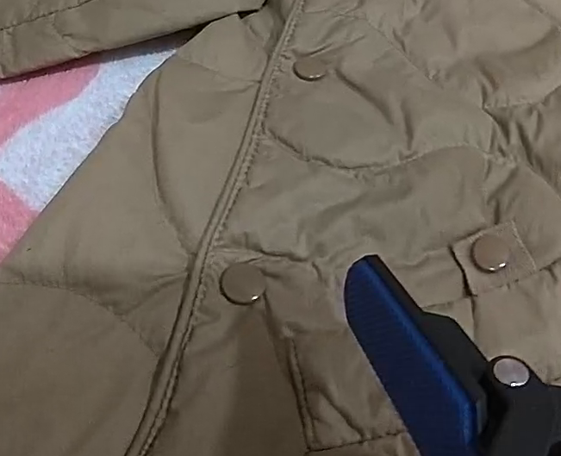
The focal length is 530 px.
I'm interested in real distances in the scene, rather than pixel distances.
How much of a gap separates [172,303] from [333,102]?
9.3 centimetres

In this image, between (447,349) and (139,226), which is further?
(139,226)

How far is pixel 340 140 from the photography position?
0.180 meters

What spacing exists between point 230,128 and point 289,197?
3.5 centimetres

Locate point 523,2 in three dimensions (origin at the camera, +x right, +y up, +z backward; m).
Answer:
(0.126, 0.098, -0.225)

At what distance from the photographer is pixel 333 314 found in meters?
0.149

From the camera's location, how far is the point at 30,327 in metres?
0.135

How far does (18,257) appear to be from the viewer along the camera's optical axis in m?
0.144

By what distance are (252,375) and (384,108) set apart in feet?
0.345

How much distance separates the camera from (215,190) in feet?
0.546

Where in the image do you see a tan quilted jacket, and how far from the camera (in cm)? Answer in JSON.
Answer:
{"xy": [427, 152], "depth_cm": 17.8}

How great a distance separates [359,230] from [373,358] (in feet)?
0.210

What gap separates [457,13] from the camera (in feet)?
0.716

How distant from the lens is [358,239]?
6.42 inches

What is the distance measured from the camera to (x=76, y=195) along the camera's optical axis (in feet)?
0.521

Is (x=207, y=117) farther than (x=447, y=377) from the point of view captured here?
Yes

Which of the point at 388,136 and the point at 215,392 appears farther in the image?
the point at 388,136

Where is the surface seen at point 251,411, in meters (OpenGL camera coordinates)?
(-0.005, -0.047, -0.131)
